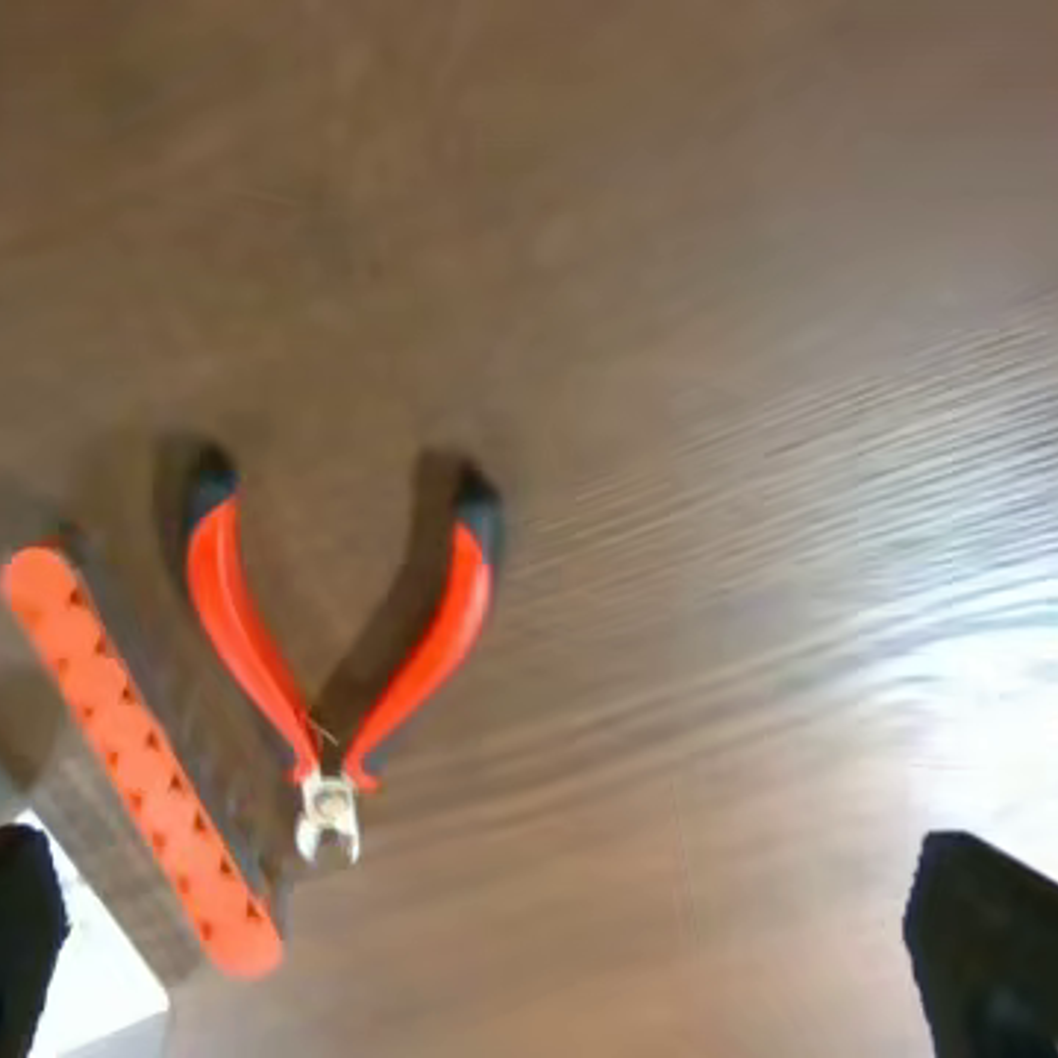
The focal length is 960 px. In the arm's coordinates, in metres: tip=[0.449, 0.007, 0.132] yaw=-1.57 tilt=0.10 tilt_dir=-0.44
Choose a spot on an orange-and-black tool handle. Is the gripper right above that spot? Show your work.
Orange-and-black tool handle: at (477, 530)
Where the gripper would land: (453, 486)
Error right in the image ≈ 0.005 m
Error up in the image ≈ -0.008 m
Image right, in the arm's axes = (cos(yaw), sin(yaw)) = (cos(-1.57), sin(-1.57)) = (0.001, -1.000)
Image up, in the arm's axes = (-sin(yaw), cos(yaw)) = (1.000, 0.001)
Move = error right * image right + error up * image up = 0.005 * (0.001, -1.000) + (-0.008) * (1.000, 0.001) = (-0.008, -0.005) m
Goal = tip + move = (0.449, 0.007) + (-0.008, -0.005) = (0.441, 0.002) m
Distance to move = sqrt((-0.008)^2 + (-0.005)^2) = 0.009 m
Lined up (within 0.02 m)? 0.009 < 0.02, so yes
